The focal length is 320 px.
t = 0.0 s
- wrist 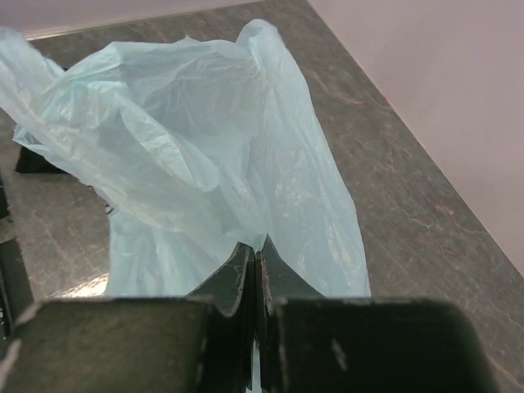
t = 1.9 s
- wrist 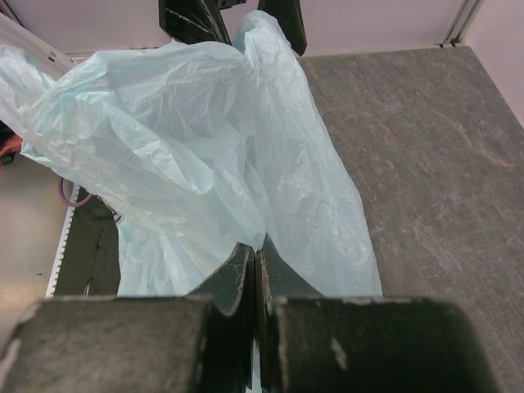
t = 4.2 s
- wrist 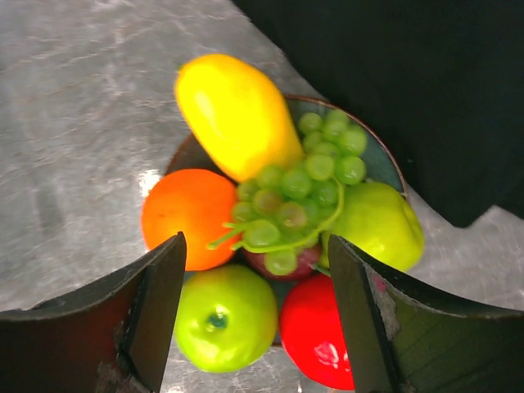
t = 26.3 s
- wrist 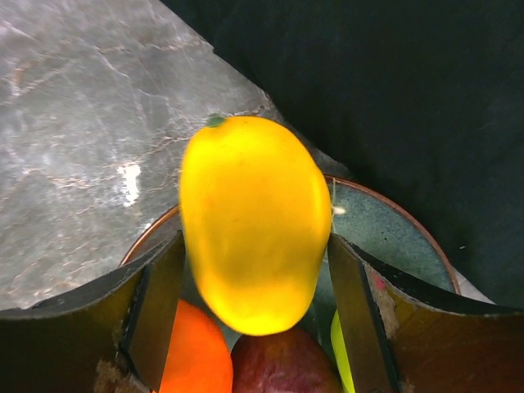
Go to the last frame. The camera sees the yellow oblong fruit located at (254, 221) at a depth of 12.5cm.
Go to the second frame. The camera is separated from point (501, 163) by 57.7cm.
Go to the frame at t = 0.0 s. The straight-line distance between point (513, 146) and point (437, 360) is 61.7cm.
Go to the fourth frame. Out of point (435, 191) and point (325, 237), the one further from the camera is point (435, 191).
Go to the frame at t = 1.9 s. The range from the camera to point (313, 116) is 19.9cm.
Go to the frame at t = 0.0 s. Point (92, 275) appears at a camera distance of 42.8cm.
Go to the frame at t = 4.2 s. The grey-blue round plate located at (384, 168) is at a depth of 26.0cm.
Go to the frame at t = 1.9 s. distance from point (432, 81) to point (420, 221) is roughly 35.0cm
